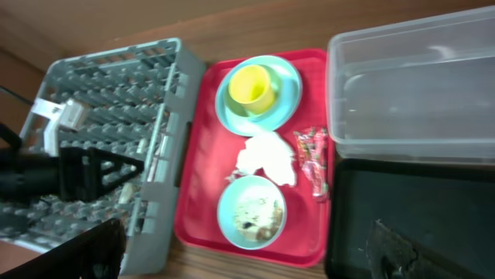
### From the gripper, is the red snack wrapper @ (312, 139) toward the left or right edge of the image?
right

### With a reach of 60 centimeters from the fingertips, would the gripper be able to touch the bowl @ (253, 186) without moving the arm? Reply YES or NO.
YES

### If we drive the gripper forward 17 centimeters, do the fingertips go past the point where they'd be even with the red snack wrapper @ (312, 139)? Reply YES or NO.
NO

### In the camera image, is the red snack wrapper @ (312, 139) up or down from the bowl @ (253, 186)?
up

